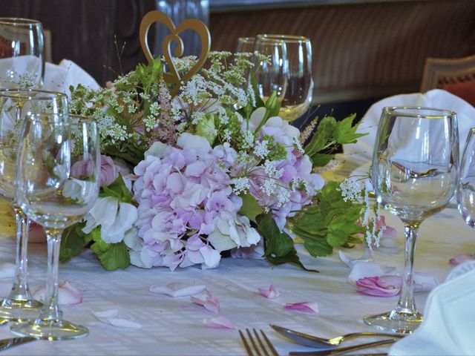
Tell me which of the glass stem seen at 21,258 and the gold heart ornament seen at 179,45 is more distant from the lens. The gold heart ornament is the more distant one.
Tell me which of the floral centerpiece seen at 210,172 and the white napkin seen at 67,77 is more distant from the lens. The white napkin is the more distant one.
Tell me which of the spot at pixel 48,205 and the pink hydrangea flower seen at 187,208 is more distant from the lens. The pink hydrangea flower seen at 187,208 is the more distant one.
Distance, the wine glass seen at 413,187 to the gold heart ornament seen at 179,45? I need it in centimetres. 35.6 centimetres
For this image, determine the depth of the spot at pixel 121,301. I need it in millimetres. Roughly 1185 millimetres.
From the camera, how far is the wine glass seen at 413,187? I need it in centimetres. I'd estimate 117.5 centimetres.
